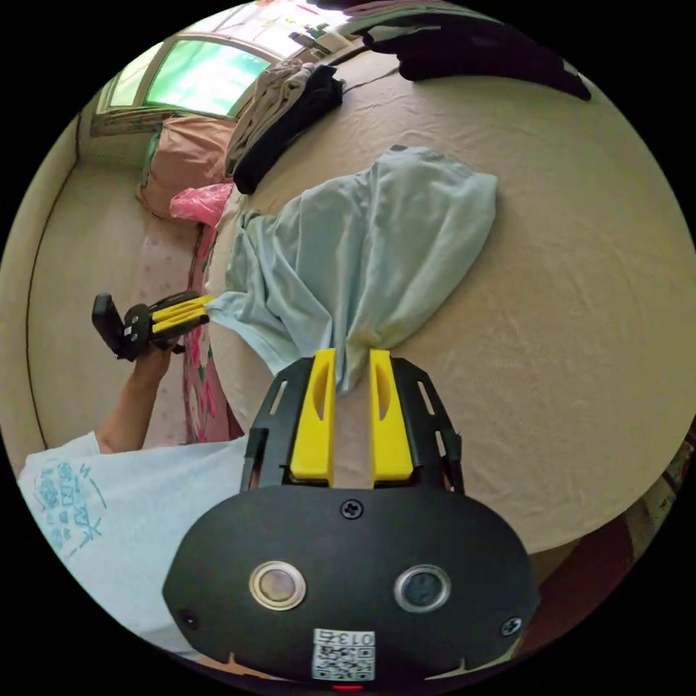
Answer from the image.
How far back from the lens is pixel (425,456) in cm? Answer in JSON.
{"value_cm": 6.2}
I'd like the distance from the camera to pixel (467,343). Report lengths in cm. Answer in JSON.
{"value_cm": 14.6}
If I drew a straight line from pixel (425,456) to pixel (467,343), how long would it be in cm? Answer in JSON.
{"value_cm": 11.7}
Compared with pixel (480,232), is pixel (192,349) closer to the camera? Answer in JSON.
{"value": false}
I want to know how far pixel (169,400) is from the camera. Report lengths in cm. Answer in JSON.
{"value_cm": 178.5}
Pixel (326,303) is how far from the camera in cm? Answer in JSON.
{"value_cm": 22.7}
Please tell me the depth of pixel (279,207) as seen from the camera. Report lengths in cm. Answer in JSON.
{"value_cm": 32.3}
